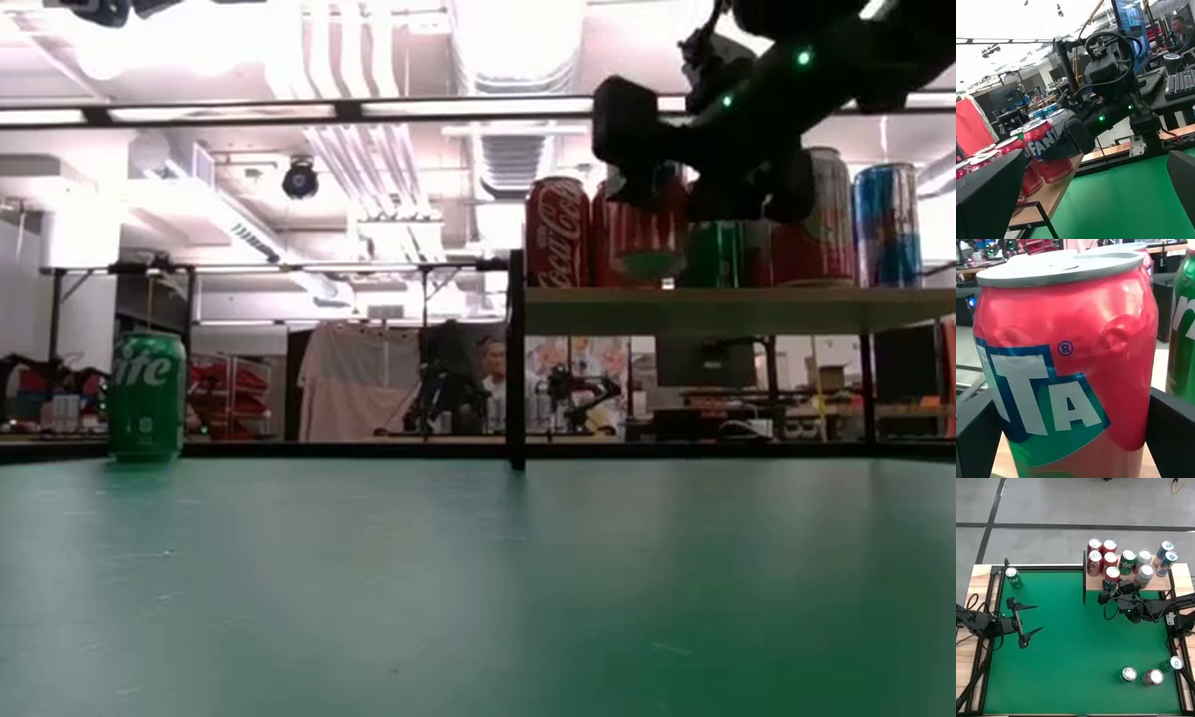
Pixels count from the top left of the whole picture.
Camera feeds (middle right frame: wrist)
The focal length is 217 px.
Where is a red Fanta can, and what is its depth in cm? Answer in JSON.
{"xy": [1065, 358], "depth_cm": 5.7}
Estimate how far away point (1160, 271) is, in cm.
240.0
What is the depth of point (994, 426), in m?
0.086
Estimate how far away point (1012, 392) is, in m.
0.065
